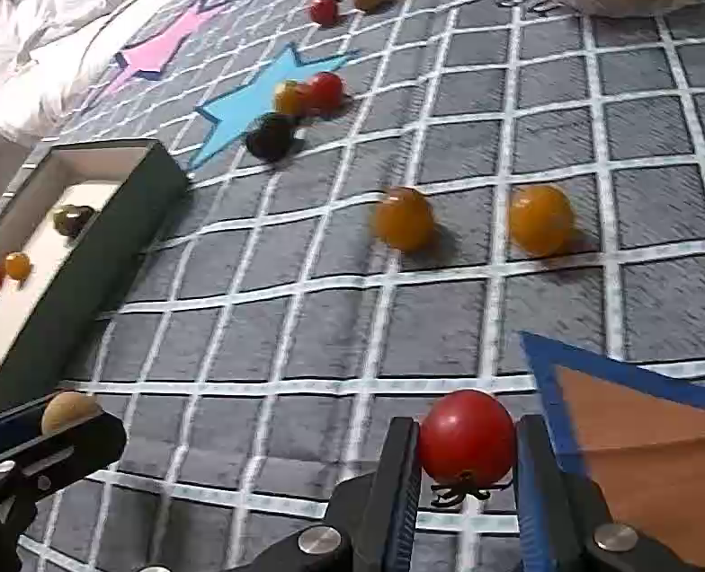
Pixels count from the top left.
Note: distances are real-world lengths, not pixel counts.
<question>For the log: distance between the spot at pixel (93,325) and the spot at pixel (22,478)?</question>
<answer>Approximately 15 centimeters</answer>
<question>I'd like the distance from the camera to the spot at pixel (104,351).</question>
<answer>Approximately 26 centimeters</answer>
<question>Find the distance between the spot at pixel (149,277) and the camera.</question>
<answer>Approximately 28 centimeters</answer>
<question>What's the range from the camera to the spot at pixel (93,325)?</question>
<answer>Approximately 28 centimeters</answer>
